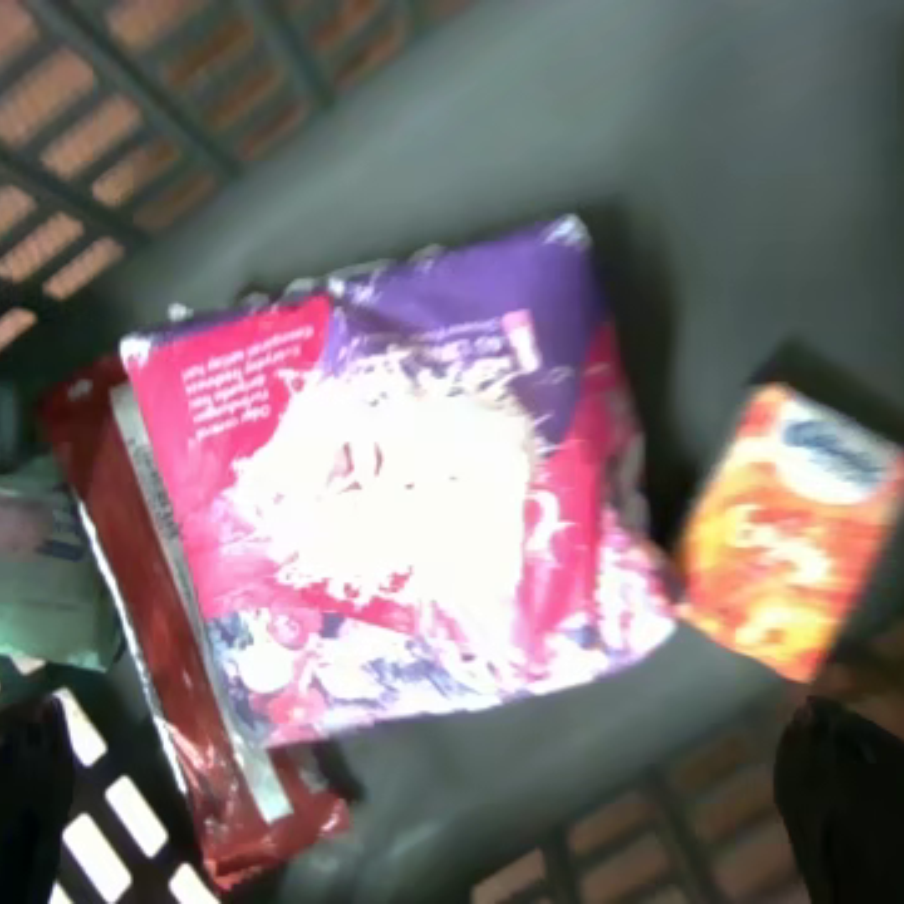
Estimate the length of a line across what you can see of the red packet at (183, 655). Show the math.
Physical size ~ 17.0 cm
Edge pixels: (50, 396), (288, 858)
Size in pixels = sqrt((288 - 50)**2 + (858 - 396)**2) = 520 px
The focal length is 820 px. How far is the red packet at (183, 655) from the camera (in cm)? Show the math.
Depth = focal length * physical size / size in pixels = 820 * 17.0 / 520 = 26.8 cm
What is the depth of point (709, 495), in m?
0.23
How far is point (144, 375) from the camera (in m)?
0.21
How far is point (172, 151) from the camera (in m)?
0.23
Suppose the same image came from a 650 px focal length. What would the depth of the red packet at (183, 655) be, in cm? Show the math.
Depth = focal length * physical size / size in pixels = 650 * 17.0 / 520 = 21.2 cm
